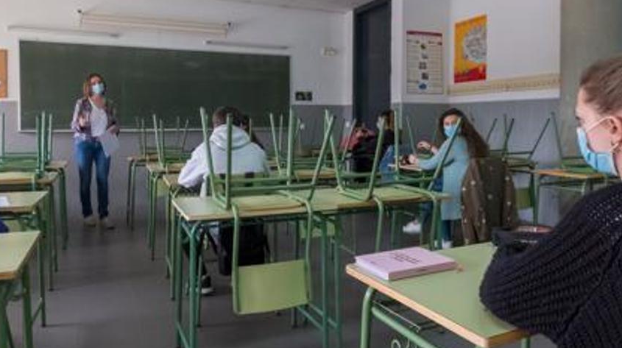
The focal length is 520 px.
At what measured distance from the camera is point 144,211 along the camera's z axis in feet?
19.0

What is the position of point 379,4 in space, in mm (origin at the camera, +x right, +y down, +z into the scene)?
(836, -2077, 6298)

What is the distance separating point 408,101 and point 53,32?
158 inches

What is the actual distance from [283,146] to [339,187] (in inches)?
126

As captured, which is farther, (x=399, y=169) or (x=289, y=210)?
(x=399, y=169)

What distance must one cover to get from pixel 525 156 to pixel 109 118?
408cm

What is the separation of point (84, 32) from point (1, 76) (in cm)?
98

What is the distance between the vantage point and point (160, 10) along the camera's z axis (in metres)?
6.01

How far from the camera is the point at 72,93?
5696 millimetres

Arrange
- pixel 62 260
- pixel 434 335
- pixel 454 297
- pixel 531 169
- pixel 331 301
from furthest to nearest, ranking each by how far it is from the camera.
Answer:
1. pixel 531 169
2. pixel 62 260
3. pixel 331 301
4. pixel 434 335
5. pixel 454 297

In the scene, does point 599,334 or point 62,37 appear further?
point 62,37

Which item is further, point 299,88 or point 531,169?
point 299,88

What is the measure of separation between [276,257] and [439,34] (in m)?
3.68

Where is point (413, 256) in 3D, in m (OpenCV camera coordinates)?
(0.26, 0.21, 1.33)

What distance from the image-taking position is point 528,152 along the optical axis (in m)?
4.90

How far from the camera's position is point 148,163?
462 centimetres

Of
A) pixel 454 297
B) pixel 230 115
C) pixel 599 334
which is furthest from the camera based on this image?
pixel 230 115

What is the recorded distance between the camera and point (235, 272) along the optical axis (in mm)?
2105

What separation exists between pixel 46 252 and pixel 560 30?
171 inches

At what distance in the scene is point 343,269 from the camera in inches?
136

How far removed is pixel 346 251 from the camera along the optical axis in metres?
3.91

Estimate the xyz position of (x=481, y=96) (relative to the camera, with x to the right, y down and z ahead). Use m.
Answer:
(1.89, -0.86, 5.73)

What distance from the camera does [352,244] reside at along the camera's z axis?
4.04 m
